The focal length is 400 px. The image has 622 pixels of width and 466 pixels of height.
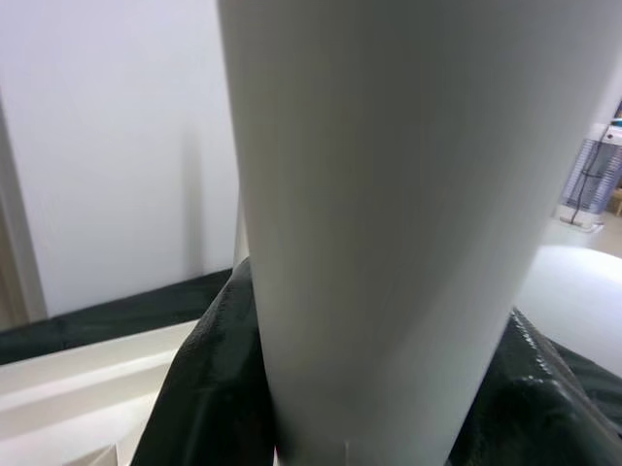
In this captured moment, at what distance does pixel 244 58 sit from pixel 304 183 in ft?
0.06

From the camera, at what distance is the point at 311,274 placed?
0.192 feet

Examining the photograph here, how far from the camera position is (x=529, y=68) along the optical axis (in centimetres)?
4.5

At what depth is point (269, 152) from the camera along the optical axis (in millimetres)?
54

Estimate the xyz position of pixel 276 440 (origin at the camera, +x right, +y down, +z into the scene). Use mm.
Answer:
(-6, 34, 65)

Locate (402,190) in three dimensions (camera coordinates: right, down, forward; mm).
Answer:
(11, -5, 51)

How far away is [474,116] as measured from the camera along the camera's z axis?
46mm

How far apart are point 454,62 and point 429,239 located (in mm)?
22

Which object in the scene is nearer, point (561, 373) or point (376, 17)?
point (376, 17)

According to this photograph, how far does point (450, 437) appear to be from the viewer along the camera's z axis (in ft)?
0.20

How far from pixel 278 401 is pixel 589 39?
0.06 metres

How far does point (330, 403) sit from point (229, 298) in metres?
0.03

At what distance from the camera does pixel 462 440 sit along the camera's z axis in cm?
6.2

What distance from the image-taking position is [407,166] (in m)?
0.05

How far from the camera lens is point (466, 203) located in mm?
52

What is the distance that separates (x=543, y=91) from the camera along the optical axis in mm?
46

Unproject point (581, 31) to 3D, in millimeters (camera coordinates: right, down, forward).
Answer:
(29, -22, 43)

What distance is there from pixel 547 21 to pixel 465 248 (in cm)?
2.8
